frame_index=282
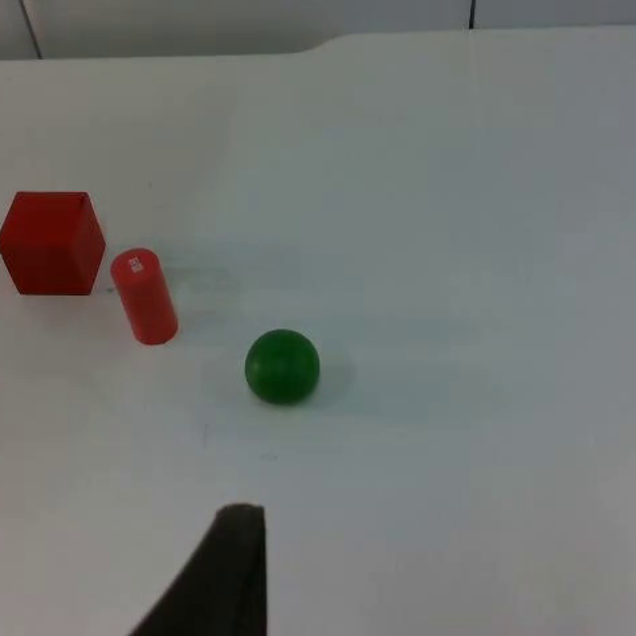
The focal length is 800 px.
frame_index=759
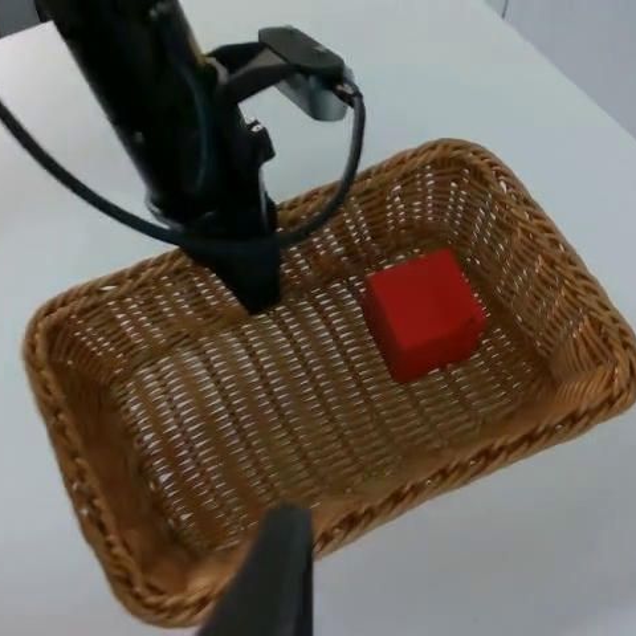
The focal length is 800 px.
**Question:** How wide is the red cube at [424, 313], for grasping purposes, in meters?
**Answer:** 0.074 m

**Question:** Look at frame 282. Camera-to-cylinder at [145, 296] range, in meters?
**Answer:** 0.478 m

